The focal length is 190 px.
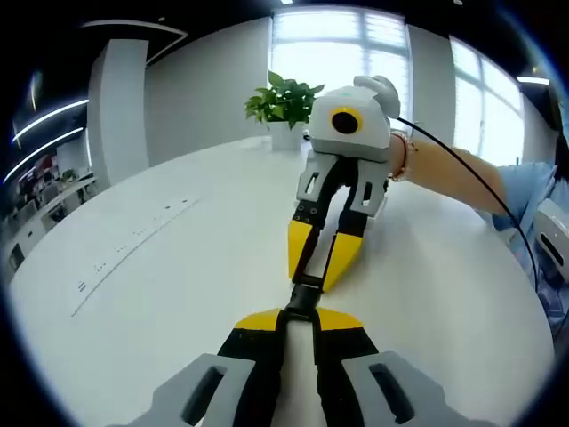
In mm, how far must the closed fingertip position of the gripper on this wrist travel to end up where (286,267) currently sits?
48

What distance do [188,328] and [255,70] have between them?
219.7cm

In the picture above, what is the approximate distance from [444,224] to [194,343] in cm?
35.9

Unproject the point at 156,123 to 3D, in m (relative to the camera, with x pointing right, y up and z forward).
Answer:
(-1.893, 1.380, 1.831)

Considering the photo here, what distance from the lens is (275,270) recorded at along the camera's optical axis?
167 millimetres

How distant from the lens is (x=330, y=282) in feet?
0.455

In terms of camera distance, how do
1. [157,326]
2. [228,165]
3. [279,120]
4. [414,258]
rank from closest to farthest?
[157,326]
[414,258]
[228,165]
[279,120]

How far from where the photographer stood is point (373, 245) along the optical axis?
7.86 inches

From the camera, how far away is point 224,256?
7.18 inches

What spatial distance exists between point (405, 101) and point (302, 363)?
253.2 cm

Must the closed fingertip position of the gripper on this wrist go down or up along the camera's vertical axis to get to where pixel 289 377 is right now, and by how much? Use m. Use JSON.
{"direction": "down", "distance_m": 0.042}

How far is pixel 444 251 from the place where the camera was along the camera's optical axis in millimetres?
182

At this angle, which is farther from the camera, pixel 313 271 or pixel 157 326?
pixel 313 271

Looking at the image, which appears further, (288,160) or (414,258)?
(288,160)

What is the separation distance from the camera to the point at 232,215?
259 mm

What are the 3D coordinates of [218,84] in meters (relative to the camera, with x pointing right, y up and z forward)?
(-0.845, 1.558, 1.574)

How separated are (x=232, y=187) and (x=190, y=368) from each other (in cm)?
35.2

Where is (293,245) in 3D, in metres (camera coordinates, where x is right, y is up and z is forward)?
(0.000, -0.019, 0.154)

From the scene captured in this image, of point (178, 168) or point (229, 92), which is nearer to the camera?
point (178, 168)

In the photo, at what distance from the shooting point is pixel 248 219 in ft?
0.818

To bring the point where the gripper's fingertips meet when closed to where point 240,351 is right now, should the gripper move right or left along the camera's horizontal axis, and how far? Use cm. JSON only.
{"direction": "left", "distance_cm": 1.9}

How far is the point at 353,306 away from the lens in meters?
0.132

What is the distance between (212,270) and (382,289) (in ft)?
0.509

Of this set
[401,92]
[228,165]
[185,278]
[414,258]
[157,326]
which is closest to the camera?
[157,326]

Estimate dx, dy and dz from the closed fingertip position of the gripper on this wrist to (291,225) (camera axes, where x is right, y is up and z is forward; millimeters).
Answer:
(1, 48, 36)

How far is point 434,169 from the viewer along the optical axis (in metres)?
0.205

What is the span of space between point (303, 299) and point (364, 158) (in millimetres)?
131
